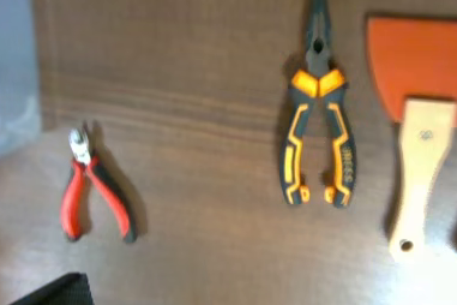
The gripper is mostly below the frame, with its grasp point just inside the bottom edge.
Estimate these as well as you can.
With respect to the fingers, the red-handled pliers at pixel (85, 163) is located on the left.
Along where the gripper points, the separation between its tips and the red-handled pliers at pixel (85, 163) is 23 cm.
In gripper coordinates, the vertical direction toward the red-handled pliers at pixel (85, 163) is down.
